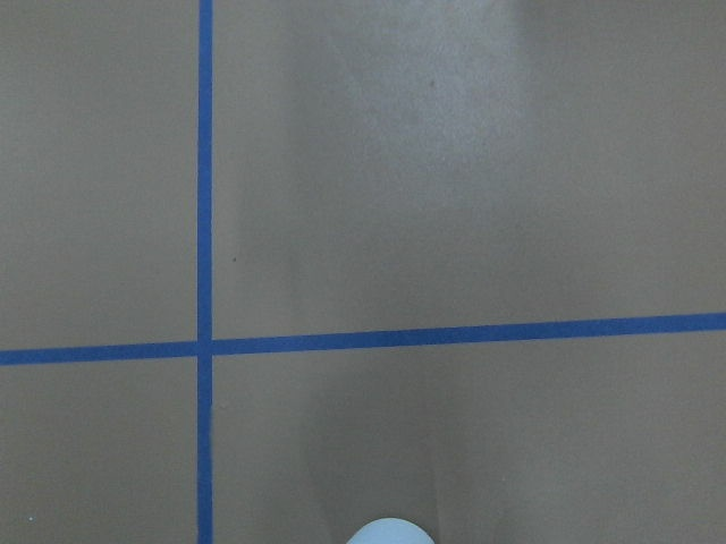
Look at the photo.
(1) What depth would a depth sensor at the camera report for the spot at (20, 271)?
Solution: 34.5 cm
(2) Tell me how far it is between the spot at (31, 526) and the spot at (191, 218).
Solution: 21.6 cm
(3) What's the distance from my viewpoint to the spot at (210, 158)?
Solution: 33.8 cm
